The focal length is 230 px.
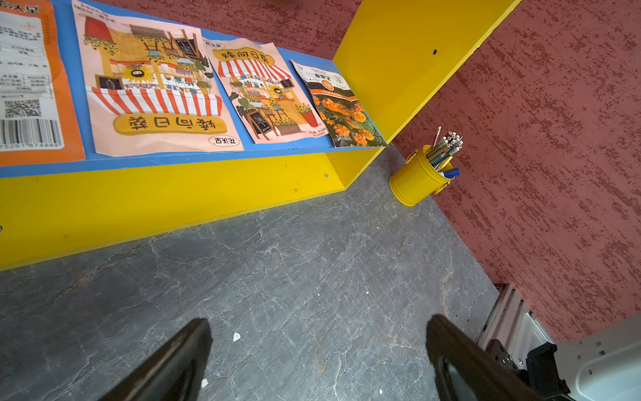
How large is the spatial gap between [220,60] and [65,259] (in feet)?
0.882

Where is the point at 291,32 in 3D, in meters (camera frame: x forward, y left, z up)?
(0.534, 0.070, 0.372)

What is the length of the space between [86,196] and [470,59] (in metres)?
0.800

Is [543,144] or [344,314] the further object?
[543,144]

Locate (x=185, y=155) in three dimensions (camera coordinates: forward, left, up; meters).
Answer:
(0.200, 0.120, 0.038)

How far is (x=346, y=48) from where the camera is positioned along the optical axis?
42.3cm

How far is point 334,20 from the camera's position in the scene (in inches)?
22.38

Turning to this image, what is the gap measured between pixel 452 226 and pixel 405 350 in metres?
0.448

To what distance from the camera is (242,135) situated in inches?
9.52

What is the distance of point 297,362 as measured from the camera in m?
0.289

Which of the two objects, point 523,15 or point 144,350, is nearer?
point 144,350

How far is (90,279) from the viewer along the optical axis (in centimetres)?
23.4

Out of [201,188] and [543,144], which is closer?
[201,188]

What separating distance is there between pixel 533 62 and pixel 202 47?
2.163ft

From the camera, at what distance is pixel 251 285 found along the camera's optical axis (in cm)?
30.8

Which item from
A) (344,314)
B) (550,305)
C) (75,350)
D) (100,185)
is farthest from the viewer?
(550,305)

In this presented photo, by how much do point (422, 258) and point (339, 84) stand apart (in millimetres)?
381

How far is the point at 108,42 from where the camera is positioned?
8.42 inches

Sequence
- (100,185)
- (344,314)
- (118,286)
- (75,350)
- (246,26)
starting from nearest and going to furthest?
(75,350) → (118,286) → (100,185) → (344,314) → (246,26)

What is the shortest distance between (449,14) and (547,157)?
434 millimetres

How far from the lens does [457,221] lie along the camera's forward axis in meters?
0.685

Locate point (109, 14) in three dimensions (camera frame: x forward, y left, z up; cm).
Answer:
(22.8, 21.7, 17.9)

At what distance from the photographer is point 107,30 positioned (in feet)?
0.717
